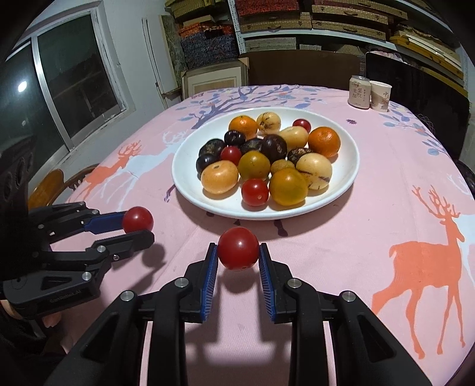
Prompt: Reading the image from its right edge, does the tomato at [238, 246] come later than the small tan round fruit at [314, 166]?
Response: yes

Prompt: Packing a shelf left to right in the order shown in the photo, does the small tan round fruit at [314, 166] go in after or before the tomato at [238, 246]?
Response: after

Prompt: Moving at the same steady speed straight from the camera, which could the gripper reach first, the small tan round fruit at [314, 166] or the tomato at [238, 246]?
Response: the tomato

Prompt: If you slide a card upward over the picture from the bottom, which of the tomato at [238, 246] or the small tan round fruit at [314, 166] disappears later?
Response: the small tan round fruit

